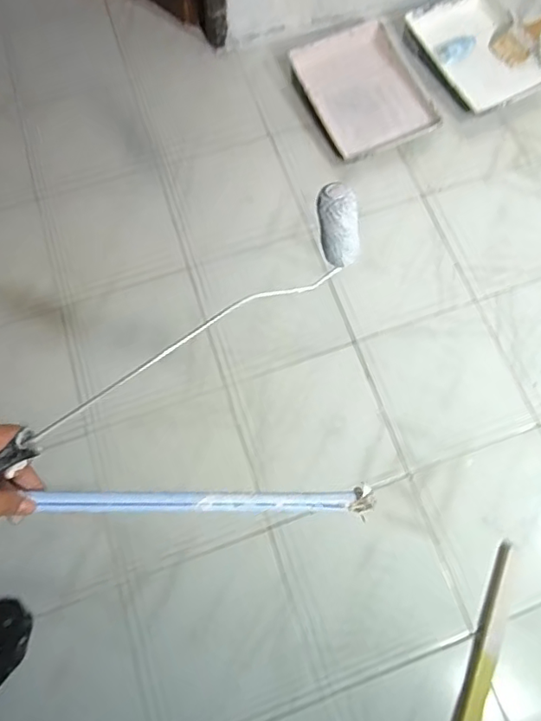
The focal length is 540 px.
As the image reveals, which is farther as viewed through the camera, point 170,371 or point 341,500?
point 170,371

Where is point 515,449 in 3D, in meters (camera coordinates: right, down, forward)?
(0.538, 0.192, 1.186)

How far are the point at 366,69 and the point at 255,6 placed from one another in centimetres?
39.2

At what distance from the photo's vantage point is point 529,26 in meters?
1.469

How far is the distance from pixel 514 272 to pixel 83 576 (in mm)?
1169

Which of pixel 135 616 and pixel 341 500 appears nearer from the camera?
pixel 341 500

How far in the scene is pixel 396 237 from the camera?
133.2 cm

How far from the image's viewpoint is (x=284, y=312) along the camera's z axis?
124.7 centimetres

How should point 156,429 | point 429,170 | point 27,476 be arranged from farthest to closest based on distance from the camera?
point 429,170
point 156,429
point 27,476

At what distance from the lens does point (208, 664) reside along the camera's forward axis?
42.51 inches

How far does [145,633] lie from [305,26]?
1.643 meters

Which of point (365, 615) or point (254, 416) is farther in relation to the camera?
point (254, 416)

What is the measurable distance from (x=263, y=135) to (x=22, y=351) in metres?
0.826

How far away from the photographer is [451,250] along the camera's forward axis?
1.327m

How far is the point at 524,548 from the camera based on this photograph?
1132 mm

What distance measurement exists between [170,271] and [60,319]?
27.9cm

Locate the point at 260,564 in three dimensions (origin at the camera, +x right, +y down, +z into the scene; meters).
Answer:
(-0.018, 0.402, 1.126)

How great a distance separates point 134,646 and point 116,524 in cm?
22.3

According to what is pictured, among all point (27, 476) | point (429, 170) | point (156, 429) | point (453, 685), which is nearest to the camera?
point (27, 476)

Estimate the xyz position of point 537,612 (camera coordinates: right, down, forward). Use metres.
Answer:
(0.530, 0.494, 1.100)

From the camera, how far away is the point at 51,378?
49.80 inches

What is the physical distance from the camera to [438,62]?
57.38 inches

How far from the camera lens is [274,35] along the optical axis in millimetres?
1568
